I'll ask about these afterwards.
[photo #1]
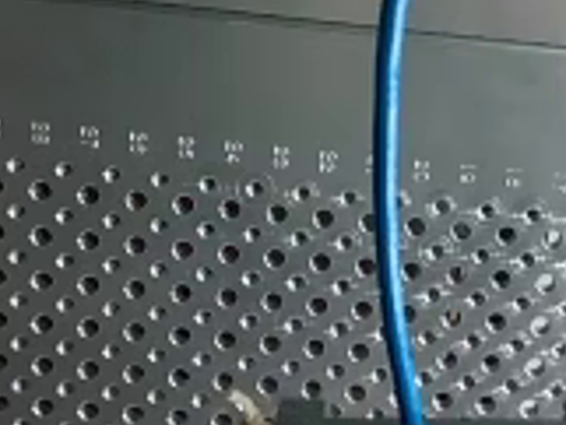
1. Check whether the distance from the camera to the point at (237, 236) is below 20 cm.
no
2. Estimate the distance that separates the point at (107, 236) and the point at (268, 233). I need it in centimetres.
around 6.9 cm
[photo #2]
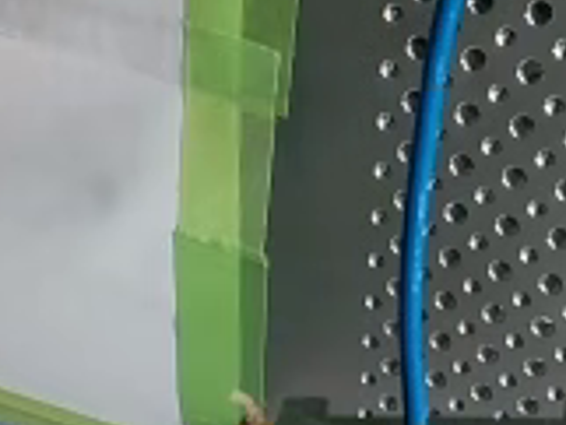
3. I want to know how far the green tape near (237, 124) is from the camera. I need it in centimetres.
around 41.7 cm
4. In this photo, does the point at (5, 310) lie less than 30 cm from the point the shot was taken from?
no
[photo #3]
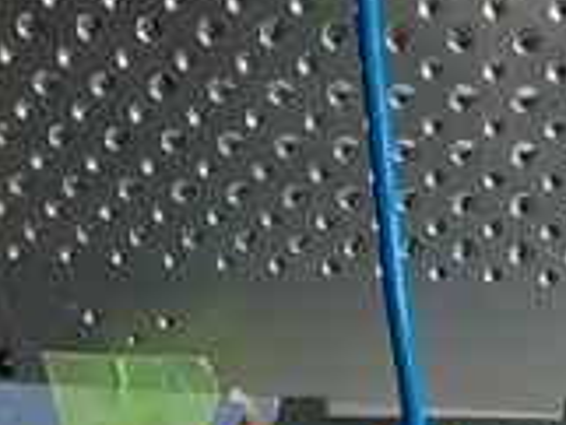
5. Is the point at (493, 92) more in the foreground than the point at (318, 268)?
yes
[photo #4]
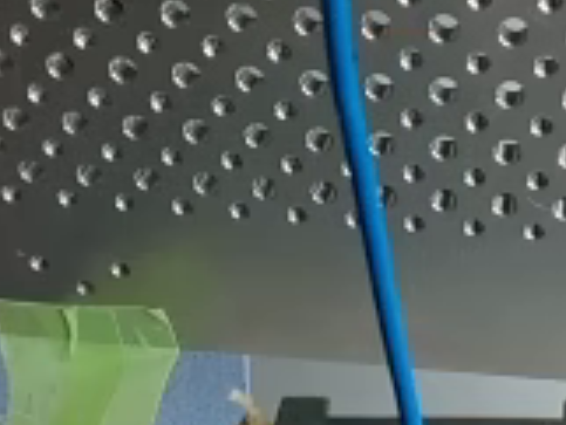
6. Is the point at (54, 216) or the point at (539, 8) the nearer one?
the point at (539, 8)
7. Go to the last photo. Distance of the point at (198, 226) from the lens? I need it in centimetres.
around 37.6 cm
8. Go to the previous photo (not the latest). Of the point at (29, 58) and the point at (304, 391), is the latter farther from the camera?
yes
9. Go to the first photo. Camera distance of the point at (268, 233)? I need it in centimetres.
around 46.3 cm
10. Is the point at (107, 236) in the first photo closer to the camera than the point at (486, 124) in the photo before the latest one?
no
